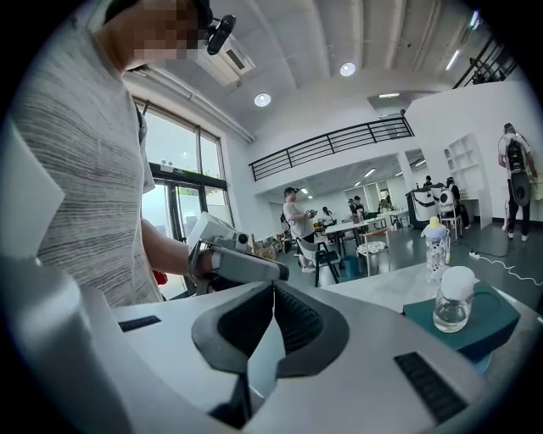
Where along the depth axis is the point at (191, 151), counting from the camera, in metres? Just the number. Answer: 2.69
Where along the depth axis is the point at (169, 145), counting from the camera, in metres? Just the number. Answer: 2.14
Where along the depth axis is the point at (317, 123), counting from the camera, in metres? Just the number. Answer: 3.60
